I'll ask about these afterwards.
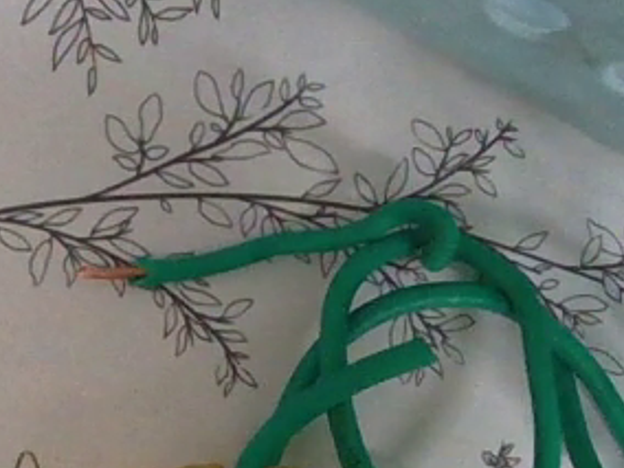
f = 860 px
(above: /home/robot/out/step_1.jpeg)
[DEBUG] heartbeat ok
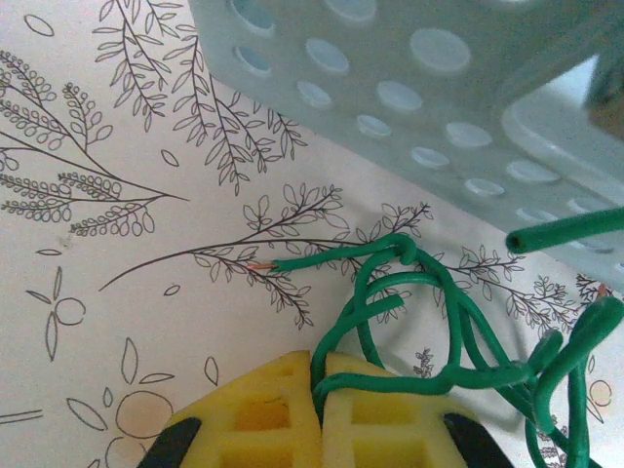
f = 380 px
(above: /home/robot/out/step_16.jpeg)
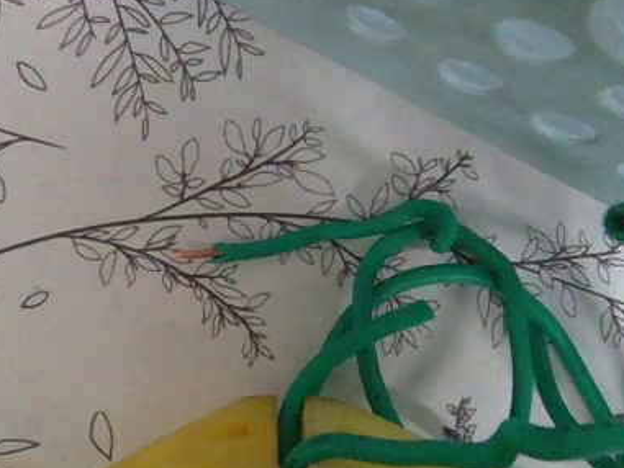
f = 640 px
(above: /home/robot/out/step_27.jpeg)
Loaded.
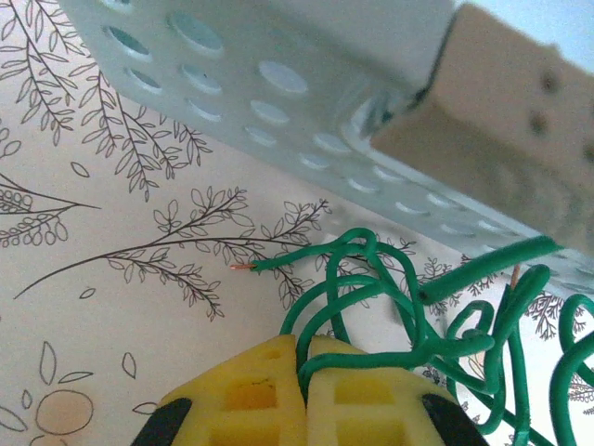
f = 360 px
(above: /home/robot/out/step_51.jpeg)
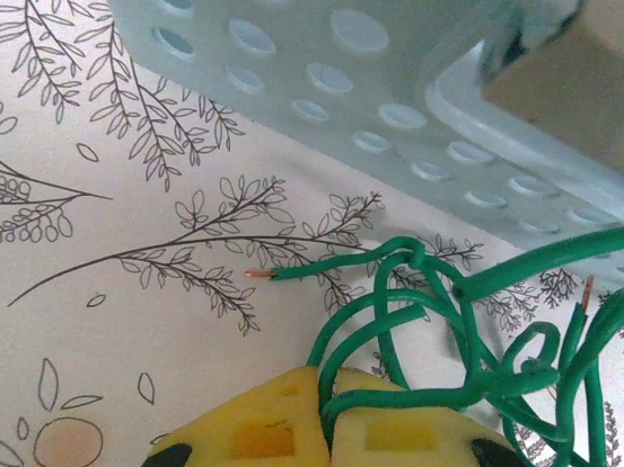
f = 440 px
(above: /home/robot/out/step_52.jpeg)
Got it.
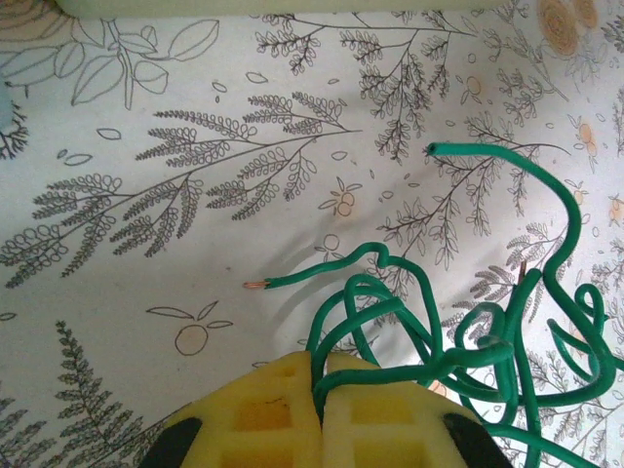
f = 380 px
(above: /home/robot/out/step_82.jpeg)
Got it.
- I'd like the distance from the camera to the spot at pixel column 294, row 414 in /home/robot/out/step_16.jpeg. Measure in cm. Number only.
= 6.5
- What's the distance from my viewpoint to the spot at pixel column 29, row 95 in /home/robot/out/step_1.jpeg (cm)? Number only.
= 9.6
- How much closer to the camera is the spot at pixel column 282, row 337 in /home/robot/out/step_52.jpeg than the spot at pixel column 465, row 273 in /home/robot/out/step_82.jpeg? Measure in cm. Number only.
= 4.9
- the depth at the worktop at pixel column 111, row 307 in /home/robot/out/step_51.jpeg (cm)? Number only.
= 9.6
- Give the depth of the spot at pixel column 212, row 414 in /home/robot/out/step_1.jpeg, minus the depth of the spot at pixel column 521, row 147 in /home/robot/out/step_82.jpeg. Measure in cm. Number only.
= -8.6
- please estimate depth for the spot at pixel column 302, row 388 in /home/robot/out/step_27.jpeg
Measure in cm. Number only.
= 9.0
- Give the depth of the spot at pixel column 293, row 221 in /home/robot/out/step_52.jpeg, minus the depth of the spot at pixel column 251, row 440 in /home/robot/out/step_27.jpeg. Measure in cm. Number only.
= 3.1
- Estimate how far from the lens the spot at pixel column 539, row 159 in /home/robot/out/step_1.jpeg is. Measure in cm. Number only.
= 11.2
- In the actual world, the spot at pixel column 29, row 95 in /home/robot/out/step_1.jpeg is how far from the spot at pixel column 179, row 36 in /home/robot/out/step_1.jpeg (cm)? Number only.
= 1.9
